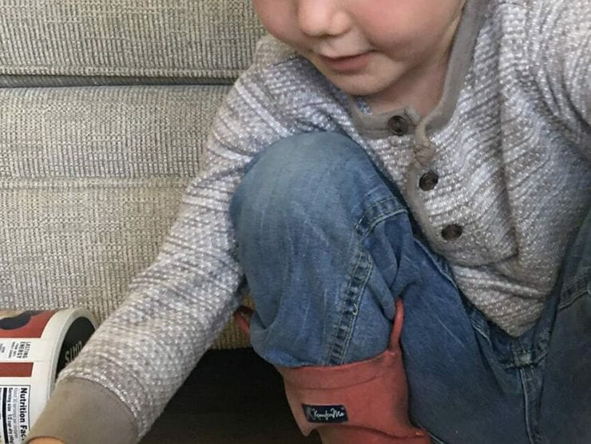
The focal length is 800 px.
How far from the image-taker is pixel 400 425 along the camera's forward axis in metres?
0.65

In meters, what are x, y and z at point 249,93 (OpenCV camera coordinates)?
(-0.04, -0.10, 0.64)

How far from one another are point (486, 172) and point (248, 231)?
180 mm

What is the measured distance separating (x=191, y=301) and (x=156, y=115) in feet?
0.98

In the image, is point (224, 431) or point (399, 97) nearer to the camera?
point (399, 97)

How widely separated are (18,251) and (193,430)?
0.90 ft

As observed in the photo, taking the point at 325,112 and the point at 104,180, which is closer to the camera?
the point at 325,112

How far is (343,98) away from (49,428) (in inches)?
12.5

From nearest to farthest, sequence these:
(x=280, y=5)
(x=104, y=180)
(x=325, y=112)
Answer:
1. (x=280, y=5)
2. (x=325, y=112)
3. (x=104, y=180)

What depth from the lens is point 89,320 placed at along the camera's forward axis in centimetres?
83

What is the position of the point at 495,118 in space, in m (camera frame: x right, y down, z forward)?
(0.14, -0.07, 0.58)

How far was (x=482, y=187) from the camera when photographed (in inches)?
23.4

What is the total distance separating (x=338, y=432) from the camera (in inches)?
25.4

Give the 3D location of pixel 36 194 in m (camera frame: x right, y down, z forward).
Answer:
(-0.28, -0.03, 0.86)

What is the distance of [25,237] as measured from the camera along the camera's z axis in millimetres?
866

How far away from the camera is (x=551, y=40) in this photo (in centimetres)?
53

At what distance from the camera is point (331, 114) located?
0.63 meters

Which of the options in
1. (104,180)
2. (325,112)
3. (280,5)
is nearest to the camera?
(280,5)

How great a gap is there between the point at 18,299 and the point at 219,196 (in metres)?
0.36

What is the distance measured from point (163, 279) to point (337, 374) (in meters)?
0.15

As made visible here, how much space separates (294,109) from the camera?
63 cm

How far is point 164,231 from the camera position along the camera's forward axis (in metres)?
0.85

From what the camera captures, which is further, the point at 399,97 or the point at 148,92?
the point at 148,92
